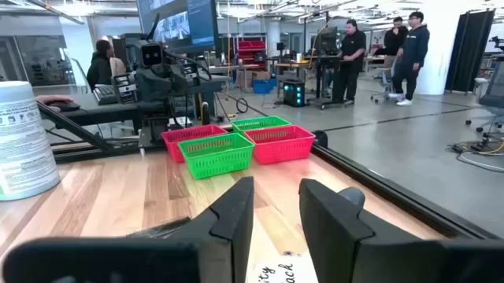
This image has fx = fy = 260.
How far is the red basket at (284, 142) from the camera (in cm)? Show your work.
Actual span ≈ 14.4 cm
Edge pixels: (254, 147), (313, 140)
Apparent span = sqrt((313 - 254)^2 + (147 - 140)^2) = 59 px
Distance = focal length * actual span / apparent span = 260 * 14.4 / 59 = 63.5 cm
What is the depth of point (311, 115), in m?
4.700
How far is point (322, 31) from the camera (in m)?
4.747
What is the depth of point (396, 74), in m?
4.749
